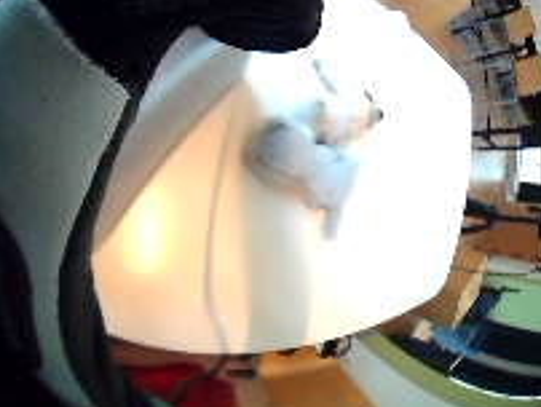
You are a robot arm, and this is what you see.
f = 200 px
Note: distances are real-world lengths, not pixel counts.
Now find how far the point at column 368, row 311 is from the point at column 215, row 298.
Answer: roughly 31.2 cm
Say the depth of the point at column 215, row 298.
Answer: Its depth is about 28.4 cm.
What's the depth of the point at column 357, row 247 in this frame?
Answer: Maybe 34.5 cm.
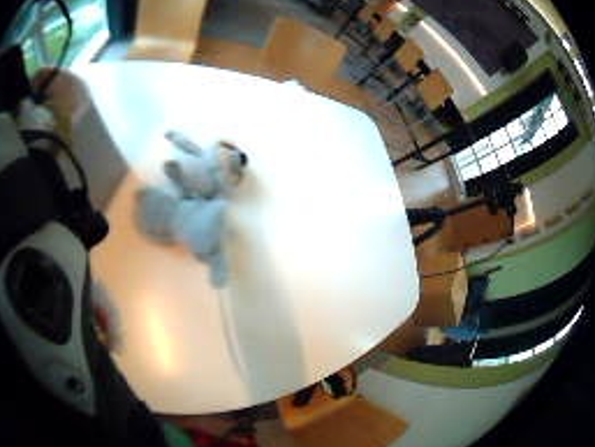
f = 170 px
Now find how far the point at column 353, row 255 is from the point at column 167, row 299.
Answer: roughly 35.6 cm
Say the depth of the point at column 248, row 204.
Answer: Its depth is about 30.0 cm.
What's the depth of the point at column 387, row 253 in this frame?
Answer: Maybe 42.9 cm.
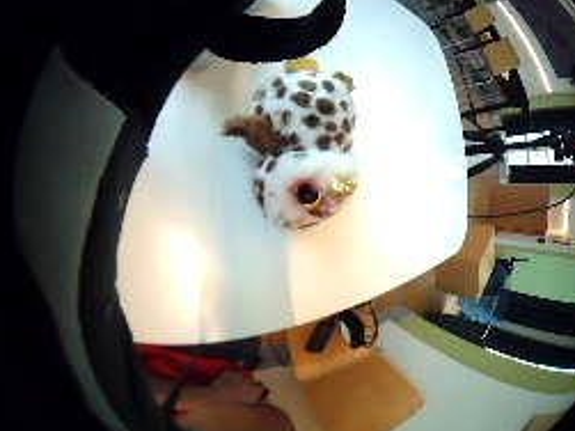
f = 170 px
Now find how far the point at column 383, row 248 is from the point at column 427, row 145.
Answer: roughly 19.7 cm
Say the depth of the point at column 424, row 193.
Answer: Its depth is about 22.5 cm.
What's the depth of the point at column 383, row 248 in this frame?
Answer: Maybe 21.4 cm.
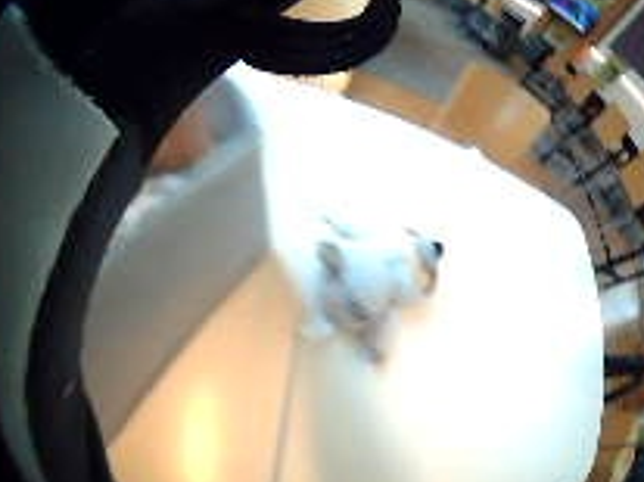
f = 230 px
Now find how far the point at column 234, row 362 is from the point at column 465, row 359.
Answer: roughly 26.2 cm
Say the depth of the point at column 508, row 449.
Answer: Its depth is about 17.3 cm.
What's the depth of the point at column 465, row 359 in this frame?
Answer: Maybe 23.1 cm.
